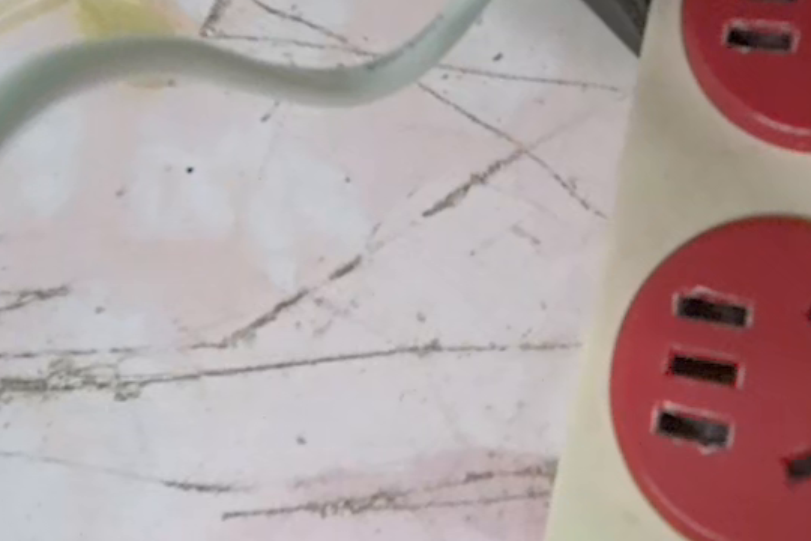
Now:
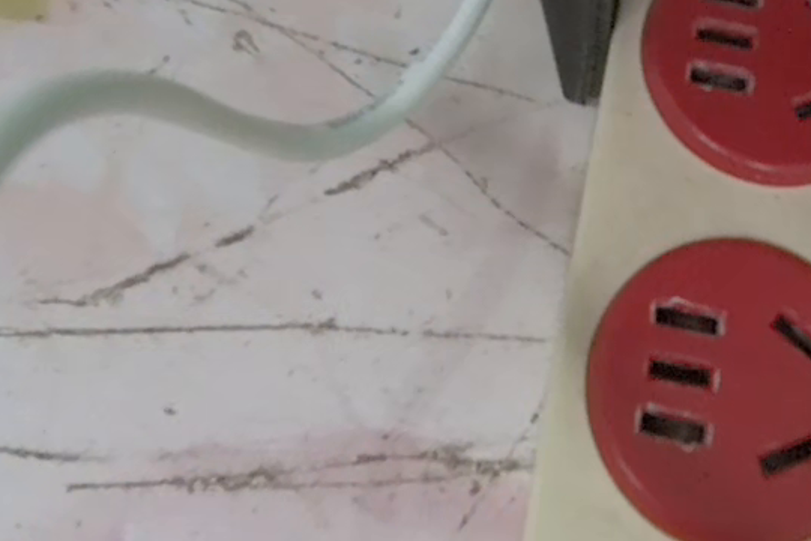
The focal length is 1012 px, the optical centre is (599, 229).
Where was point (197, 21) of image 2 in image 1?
[304, 60]
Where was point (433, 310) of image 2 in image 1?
[530, 322]
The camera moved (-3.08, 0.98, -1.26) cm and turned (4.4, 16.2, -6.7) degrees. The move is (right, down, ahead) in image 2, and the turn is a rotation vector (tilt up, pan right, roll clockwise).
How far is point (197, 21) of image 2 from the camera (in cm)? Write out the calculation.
In image 1: (304, 60)
Lens distortion: small, but non-square pixels can throw off triangulation
Depth by eye ~ 18.0 cm
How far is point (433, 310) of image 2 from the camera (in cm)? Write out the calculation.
In image 1: (530, 322)
Lens distortion: small
Without the rotation = (530, 322) rotated by (-4.4, -16.2, 6.7) degrees = (211, 383)
Shift in x = 211 - 433 = -222 px
Pixels from centre = 211 - 599 = -388 px
Depth = (focal length * move right - pixels from centre * move ahead) / shift = (1012 * (-3.08) - (-388) * (-1.26)) / (-222) = (-3116.96 - 488.88) / (-222) = -3605.84 / (-222) = 16.2 cm
